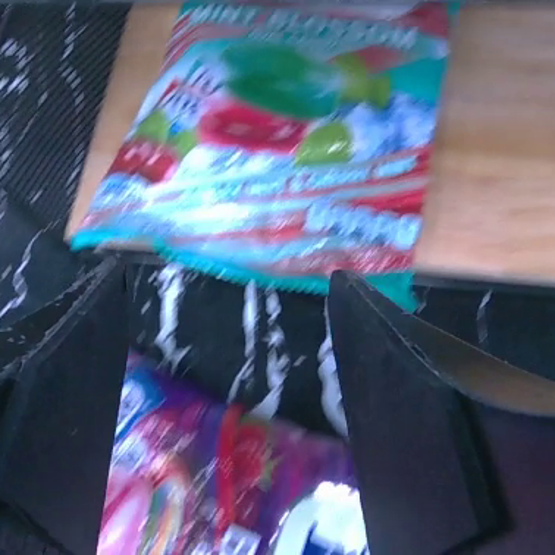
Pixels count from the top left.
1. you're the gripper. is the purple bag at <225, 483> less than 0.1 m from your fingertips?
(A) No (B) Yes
(B) Yes
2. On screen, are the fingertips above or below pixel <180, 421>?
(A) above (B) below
(A) above
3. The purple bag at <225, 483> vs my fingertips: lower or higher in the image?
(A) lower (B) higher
(A) lower
